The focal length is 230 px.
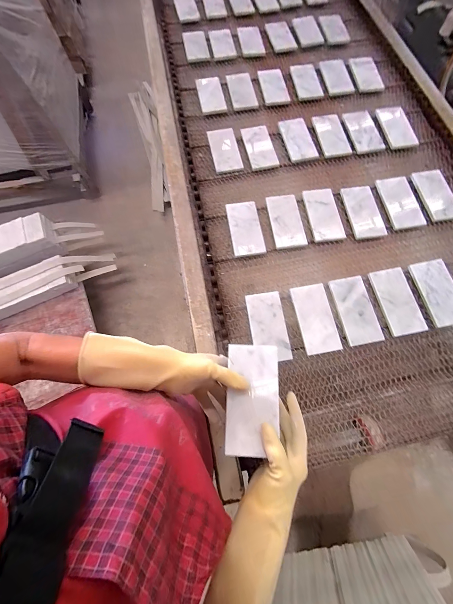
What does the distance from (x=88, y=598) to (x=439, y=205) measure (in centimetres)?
93.2

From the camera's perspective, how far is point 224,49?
0.90 metres

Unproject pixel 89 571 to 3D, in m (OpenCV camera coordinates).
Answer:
(-0.084, 0.165, 0.142)

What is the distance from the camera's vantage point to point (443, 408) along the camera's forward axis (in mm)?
519

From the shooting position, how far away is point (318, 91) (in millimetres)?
795

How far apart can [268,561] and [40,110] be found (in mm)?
1725

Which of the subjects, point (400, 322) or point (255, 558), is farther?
point (400, 322)

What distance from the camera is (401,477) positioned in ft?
4.30

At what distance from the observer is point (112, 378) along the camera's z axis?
0.33 metres

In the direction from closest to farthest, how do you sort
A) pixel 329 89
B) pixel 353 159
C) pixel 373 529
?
1. pixel 353 159
2. pixel 329 89
3. pixel 373 529

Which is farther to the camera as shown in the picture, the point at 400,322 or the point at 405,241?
the point at 405,241

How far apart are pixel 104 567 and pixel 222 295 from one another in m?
0.46

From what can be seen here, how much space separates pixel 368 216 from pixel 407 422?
0.50 meters

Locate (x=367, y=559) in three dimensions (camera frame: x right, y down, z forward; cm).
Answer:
(51.6, 94.3, 85.2)

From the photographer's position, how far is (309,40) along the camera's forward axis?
0.97 m

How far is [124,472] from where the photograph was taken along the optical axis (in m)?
0.20

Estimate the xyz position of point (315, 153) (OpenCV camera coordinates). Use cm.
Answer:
(27.3, -45.2, 70.8)

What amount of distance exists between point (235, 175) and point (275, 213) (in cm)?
18.3

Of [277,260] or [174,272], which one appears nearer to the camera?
[277,260]

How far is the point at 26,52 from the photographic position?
1035 mm

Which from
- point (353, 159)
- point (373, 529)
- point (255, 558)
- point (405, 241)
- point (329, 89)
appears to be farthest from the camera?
point (373, 529)

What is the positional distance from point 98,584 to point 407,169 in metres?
1.01

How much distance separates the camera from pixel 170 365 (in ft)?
1.10
